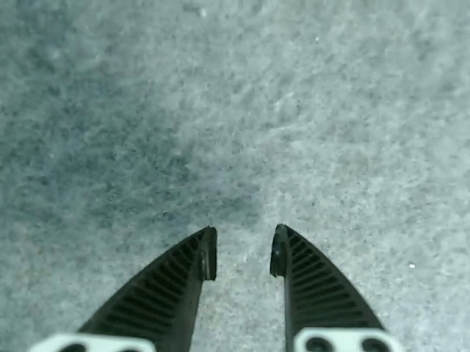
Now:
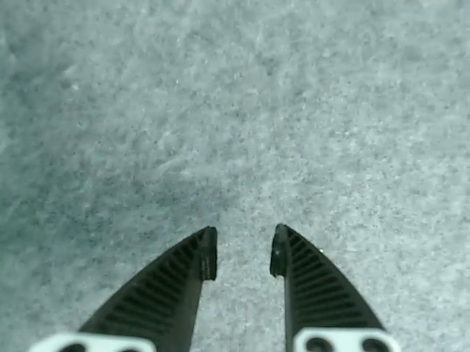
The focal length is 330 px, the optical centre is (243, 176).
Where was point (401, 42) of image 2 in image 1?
out of view
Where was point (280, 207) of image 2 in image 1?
[384, 208]
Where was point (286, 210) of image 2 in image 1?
[390, 214]
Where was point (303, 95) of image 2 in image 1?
[450, 93]
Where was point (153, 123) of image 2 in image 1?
[275, 80]
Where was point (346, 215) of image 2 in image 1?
[452, 235]
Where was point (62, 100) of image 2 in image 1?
[180, 26]
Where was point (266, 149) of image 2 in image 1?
[391, 142]
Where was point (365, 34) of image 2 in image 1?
out of view
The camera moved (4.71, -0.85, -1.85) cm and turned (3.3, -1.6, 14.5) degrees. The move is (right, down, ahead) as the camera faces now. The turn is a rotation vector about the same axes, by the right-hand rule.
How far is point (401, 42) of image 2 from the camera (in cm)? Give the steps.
In image 1: out of view, so can't triangulate
Estimated depth: about 14.5 cm
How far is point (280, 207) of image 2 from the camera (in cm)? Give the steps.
In image 1: (384, 208)
Lens distortion: small
Corrected for the turn = (384, 208) rotated by (-3.3, 1.6, -14.5) degrees = (402, 189)
Shift in x = 402 - 280 = 122 px
Pixels from centre = 402 - 243 = 159 px
Depth = (focal length * move right - pixels from centre * move ahead) / shift = (330 * 4.71 - 159 * (-1.85)) / 122 = (1554.3 - (-294.15)) / 122 = 1848.45 / 122 = 15.2 cm
